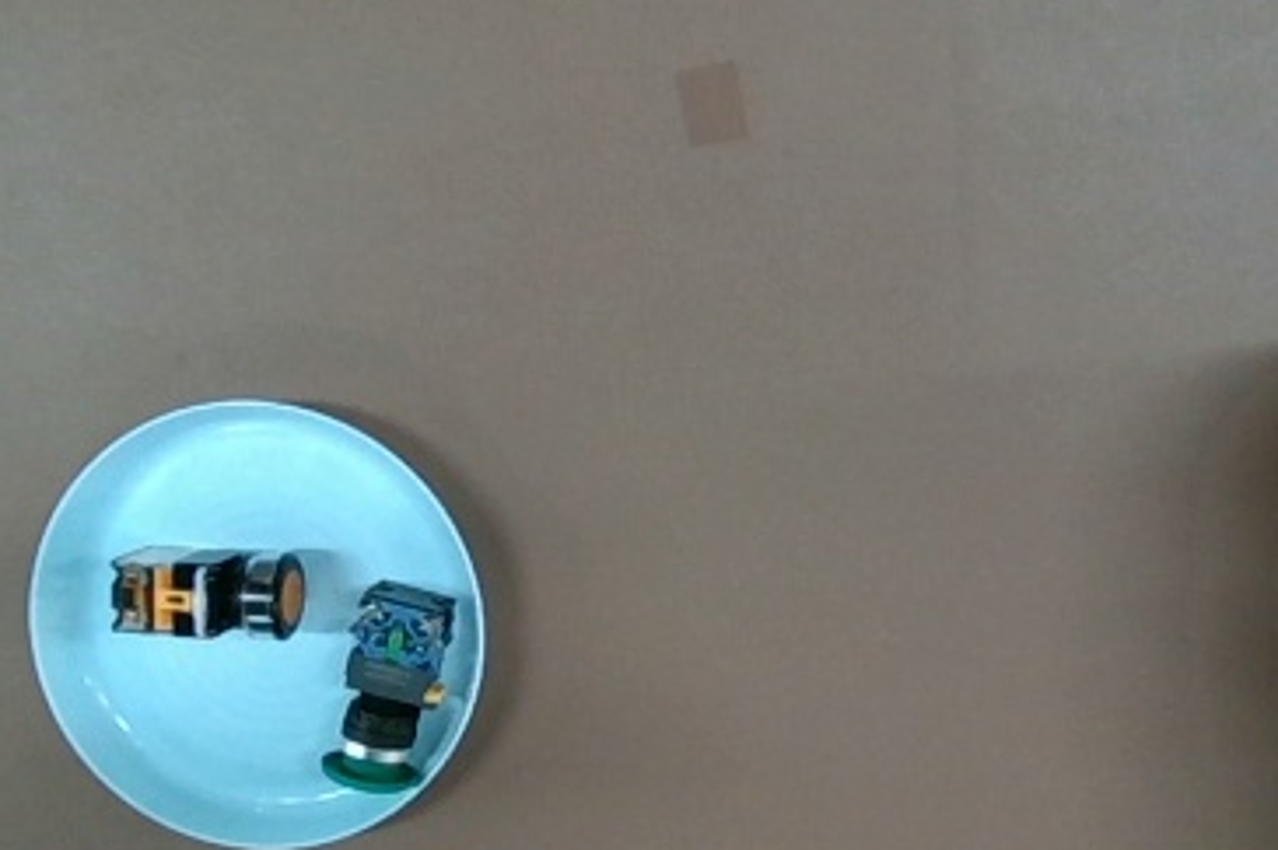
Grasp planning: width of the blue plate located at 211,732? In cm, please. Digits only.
18.3
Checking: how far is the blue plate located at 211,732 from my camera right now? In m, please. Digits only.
0.563
